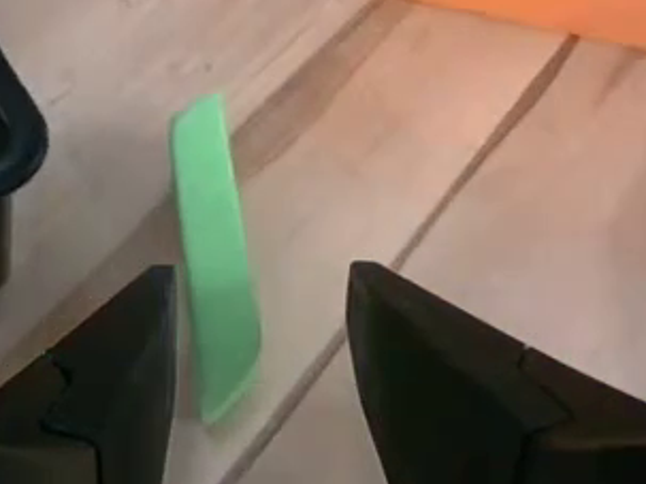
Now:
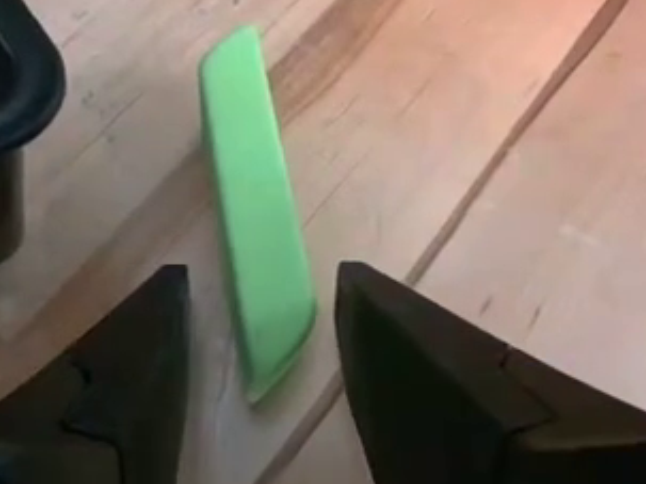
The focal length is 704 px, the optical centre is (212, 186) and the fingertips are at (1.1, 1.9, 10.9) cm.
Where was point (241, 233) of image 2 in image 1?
[201, 275]
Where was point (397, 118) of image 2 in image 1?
[347, 177]
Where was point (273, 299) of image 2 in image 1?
[227, 332]
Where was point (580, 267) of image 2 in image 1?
[507, 311]
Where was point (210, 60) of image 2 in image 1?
[179, 123]
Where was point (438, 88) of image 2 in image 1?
[385, 150]
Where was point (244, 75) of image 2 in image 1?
[208, 136]
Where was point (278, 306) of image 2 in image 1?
[231, 338]
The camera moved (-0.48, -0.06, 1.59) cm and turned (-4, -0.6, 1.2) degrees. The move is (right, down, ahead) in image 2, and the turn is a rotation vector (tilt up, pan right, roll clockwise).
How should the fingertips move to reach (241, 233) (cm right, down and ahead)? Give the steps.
Same point in image 1: (201, 275)
Lens distortion: small
Corrected for the turn = (201, 275) rotated by (4, 0.6, -1.2) degrees = (210, 226)
Disparity in x = 210 - 241 = -31 px
Pixels from centre = 210 - 212 = -2 px
Depth = (focal length * move right - pixels from centre * move ahead) / disparity = (704 * (-0.48) - (-2) * 1.59) / (-31) = (-337.92 - (-3.18)) / (-31) = -334.74 / (-31) = 10.8 cm
Right of the camera = (x - centre x) * depth / focal length = (241 - 212) * 10.8 / 704 = 0.4 cm
Down from the camera = (y - centre y) * depth / focal length = (233 - 186) * 10.8 / 704 = 0.7 cm
Offset = (right, down, depth) - fingertips = (0.4, 0.7, 10.8) - (1.1, 1.9, 10.9) = (-0.7, -1.2, -0.1) cm
Would closing now pinch that exact spot? maybe
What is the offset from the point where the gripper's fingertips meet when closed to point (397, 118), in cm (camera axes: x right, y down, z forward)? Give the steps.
Same point in image 1: (347, 177)
Lens distortion: small
Corrected for the turn = (347, 177) rotated by (4, 0.6, -1.2) degrees = (354, 125)
Disparity in x = 354 - 397 = -43 px
Pixels from centre = 354 - 212 = 142 px
Depth = (focal length * move right - pixels from centre * move ahead) / disparity = (704 * (-0.48) - 142 * 1.59) / (-43) = (-337.92 - 225.78) / (-43) = -563.7 / (-43) = 13.1 cm
Right of the camera = (x - centre x) * depth / focal length = (397 - 212) * 13.1 / 704 = 3.4 cm
Down from the camera = (y - centre y) * depth / focal length = (118 - 186) * 13.1 / 704 = -1.3 cm
Offset = (right, down, depth) - fingertips = (3.4, -1.3, 13.1) - (1.1, 1.9, 10.9) = (2.3, -3.2, 2.2) cm
Would closing now pinch that exact spot? no
